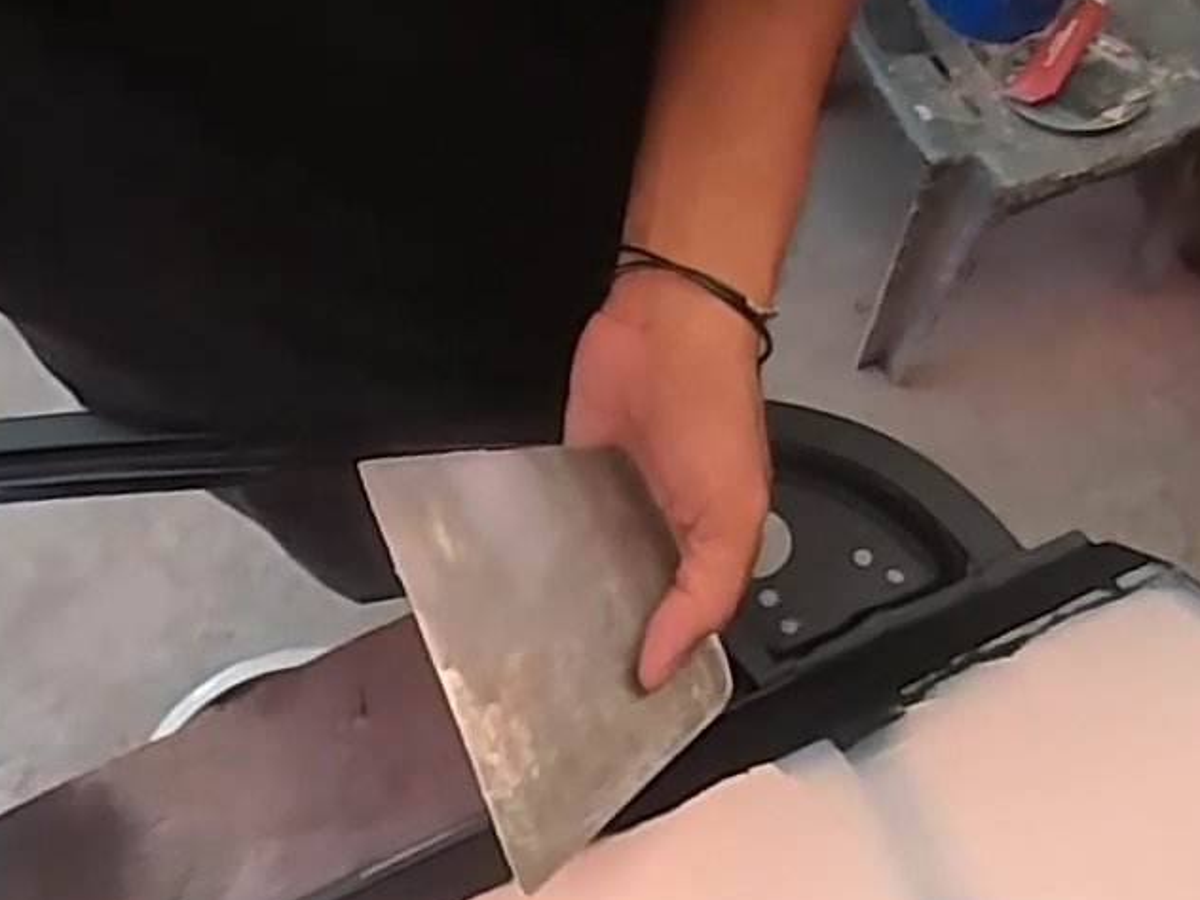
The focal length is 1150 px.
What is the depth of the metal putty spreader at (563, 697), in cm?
39.7
